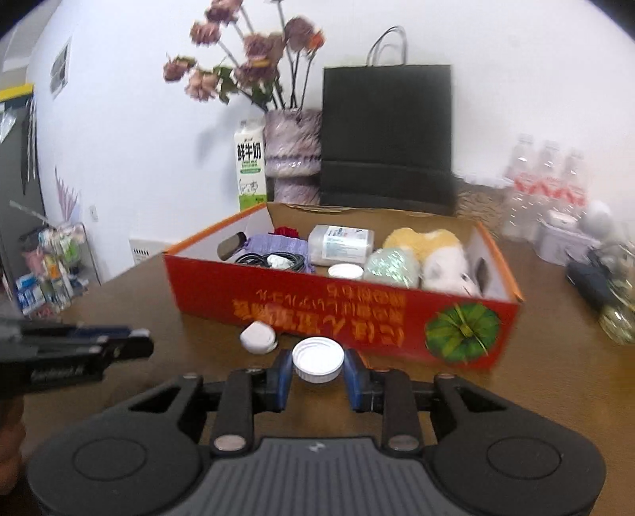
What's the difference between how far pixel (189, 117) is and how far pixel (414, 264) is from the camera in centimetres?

44.9 cm

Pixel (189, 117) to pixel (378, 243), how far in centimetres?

76.3 cm

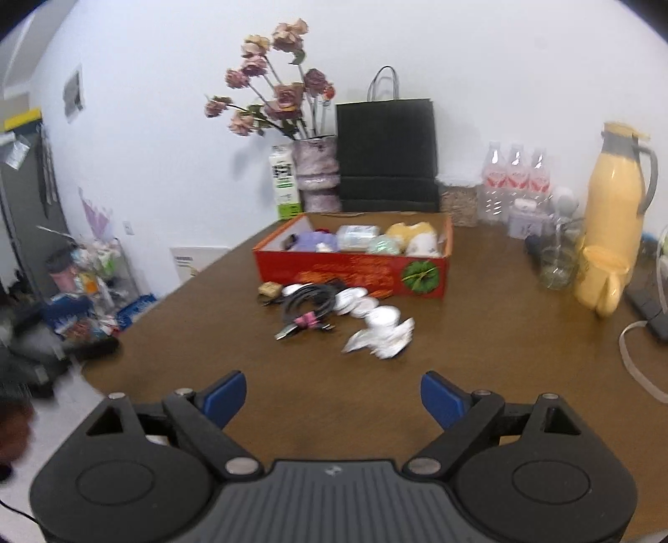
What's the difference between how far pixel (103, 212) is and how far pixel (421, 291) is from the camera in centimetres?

106.6 cm

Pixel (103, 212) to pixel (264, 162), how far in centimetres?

137.4 cm

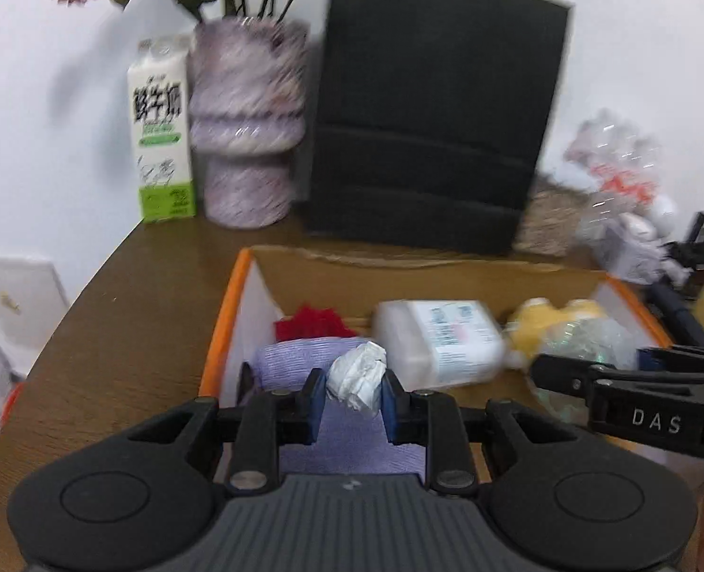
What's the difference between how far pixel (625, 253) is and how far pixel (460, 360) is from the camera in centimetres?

18.2 cm

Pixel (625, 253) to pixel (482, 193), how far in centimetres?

26.2 cm

